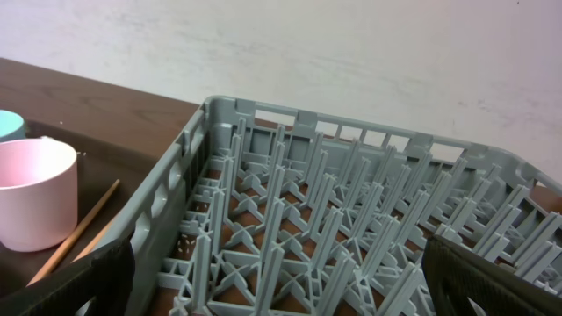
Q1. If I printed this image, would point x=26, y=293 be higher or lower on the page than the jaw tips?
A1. In the image, point x=26, y=293 appears lower than the jaw tips.

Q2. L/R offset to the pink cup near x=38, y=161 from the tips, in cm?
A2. The left/right gap between the gripper fingers and the pink cup near x=38, y=161 measures 22.8 cm to the left.

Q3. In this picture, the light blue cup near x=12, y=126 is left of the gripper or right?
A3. To bring the tool in line with the light blue cup near x=12, y=126, nudge it left.

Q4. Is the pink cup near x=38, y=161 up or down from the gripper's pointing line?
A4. In the gripper frame, the vertical direction toward the pink cup near x=38, y=161 is down.

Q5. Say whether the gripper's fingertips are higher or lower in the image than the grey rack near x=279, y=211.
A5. The gripper's fingertips are lower in the image.

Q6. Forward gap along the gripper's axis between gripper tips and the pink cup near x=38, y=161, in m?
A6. To be level with the pink cup near x=38, y=161, the gripper must still advance 0.167 m.

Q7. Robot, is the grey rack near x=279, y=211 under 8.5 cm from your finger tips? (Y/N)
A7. N

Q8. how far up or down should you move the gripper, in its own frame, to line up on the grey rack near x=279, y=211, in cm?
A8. The up/down offset of the grey rack near x=279, y=211 from the tool axis, in the gripper frame, is 7.7 cm down.

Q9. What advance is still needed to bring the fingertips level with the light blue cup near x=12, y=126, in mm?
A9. In the gripper's forward direction, the gap from the tips to the light blue cup near x=12, y=126 measures 192 mm.

